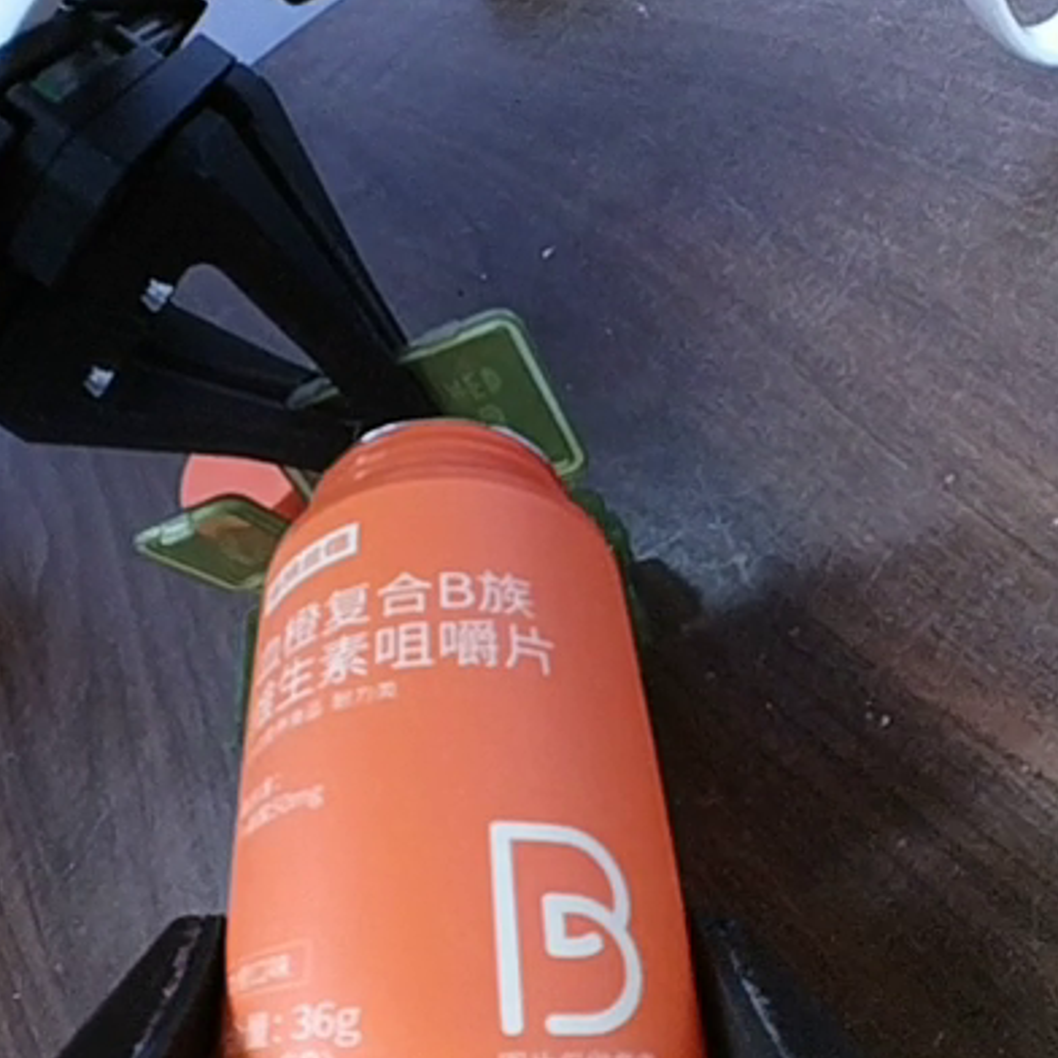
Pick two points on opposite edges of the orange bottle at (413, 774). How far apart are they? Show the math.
True size ≈ 4.5 cm
Opposite edges: (244, 774), (657, 774)
Apparent size = 657 - 244 = 413 px
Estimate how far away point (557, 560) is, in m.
0.109
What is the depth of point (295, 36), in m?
0.530
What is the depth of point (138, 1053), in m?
0.065
